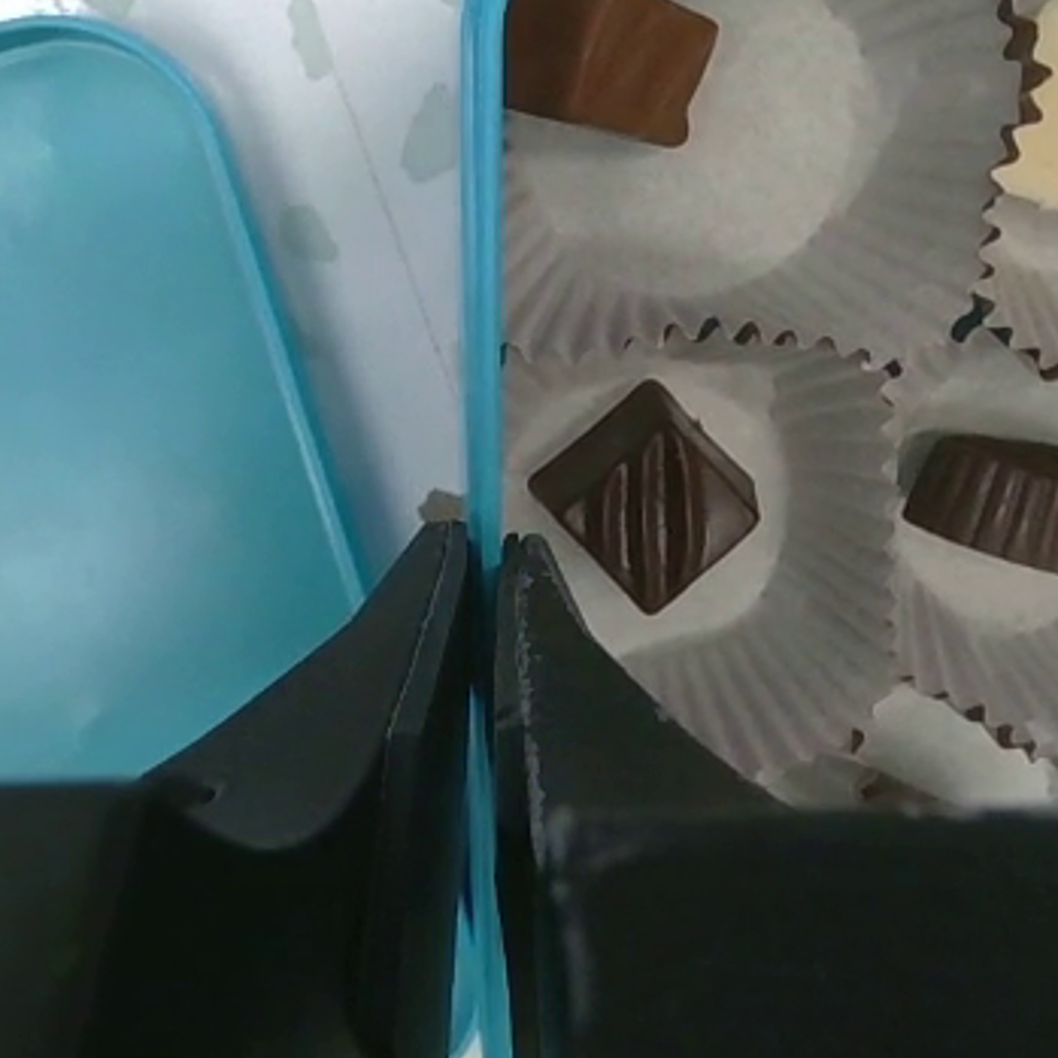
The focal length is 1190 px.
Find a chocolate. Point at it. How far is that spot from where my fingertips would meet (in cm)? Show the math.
Where the fingertips would meet: pixel (484, 557), depth ≈ 14.8 cm
Chocolate: pixel (656, 501), depth ≈ 17.5 cm
Ahead = object depth − fingertip depth = 17.5 − 14.8 = 2.7 cm
Right of the fingertips ≈ 2.4 cm
Down from the fingertips ≈ -0.4 cm
Total distance = √(ahead² + right² + down²) = √(2.7² + 2.4² + (-0.4)²) = 3.6 cm
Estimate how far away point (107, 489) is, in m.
0.182
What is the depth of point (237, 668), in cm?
19.1
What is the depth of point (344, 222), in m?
0.177
